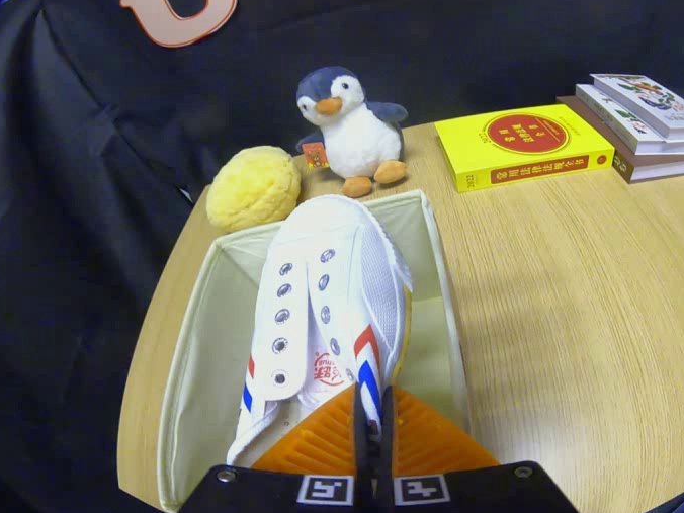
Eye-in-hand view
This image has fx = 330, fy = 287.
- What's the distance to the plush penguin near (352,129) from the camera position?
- roughly 45.1 centimetres
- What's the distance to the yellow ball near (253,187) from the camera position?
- roughly 46.7 centimetres
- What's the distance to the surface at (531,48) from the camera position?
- roughly 47.0 centimetres
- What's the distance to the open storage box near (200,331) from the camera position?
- roughly 23.5 centimetres
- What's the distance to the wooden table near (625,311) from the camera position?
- roughly 24.3 centimetres
